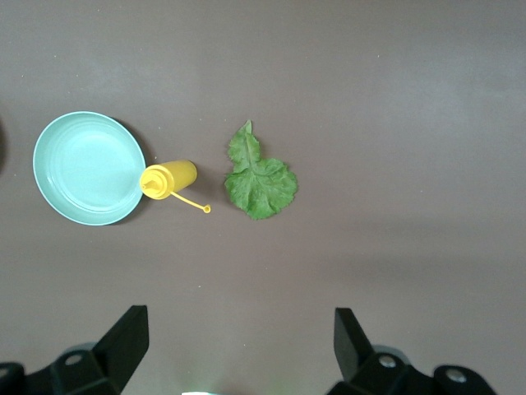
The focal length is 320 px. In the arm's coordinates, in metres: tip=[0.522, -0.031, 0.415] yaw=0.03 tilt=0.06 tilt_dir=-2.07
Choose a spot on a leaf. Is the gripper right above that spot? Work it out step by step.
Leaf: pixel (261, 187)
Going straight down, the gripper lands at: (263, 194)
Error right in the picture ≈ -0.004 m
Error up in the picture ≈ 0.013 m
Picture right, in the arm's axes = (cos(yaw), sin(yaw)) = (cos(0.03), sin(0.03)) = (1.000, 0.030)
Picture up, in the arm's axes = (-sin(yaw), cos(yaw)) = (-0.030, 1.000)
Move = error right × picture right + error up × picture up = -0.004 × (1.000, 0.030) + 0.013 × (-0.030, 1.000) = (-0.004, 0.013) m
Target = tip + move = (0.522, -0.031) + (-0.004, 0.013) = (0.518, -0.018) m
Length of the move = √((-0.004)² + 0.013²) = 0.014 m
Lined up (within 0.02 m)? 0.014 < 0.02, so yes
